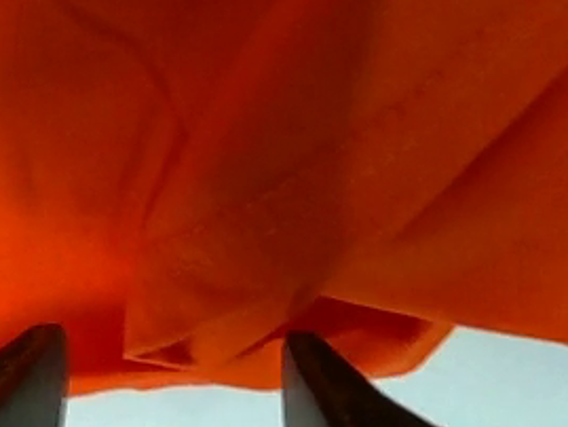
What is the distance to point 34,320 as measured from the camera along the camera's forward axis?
176 mm

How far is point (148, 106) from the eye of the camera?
0.139 metres

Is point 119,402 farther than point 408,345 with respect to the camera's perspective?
Yes

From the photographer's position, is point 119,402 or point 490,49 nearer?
point 490,49

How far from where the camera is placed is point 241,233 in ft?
0.450

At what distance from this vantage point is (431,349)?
17.7 cm

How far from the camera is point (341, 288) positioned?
145 mm

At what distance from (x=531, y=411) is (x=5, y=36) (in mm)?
174

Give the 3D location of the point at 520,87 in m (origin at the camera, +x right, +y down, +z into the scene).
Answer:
(0.035, -0.018, 0.126)

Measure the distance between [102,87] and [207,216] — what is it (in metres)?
0.027

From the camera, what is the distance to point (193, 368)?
168mm

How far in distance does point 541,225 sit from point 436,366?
0.255 feet

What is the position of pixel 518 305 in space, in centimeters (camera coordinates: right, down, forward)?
(4.2, 1.7, 15.2)

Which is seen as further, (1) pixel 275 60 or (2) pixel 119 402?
(2) pixel 119 402

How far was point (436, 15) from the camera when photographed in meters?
0.116

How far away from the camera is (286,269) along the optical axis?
139mm

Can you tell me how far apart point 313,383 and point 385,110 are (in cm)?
4.2

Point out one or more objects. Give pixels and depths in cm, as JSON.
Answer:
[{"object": "orange t-shirt", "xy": [66, 3], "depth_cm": 12.3}]
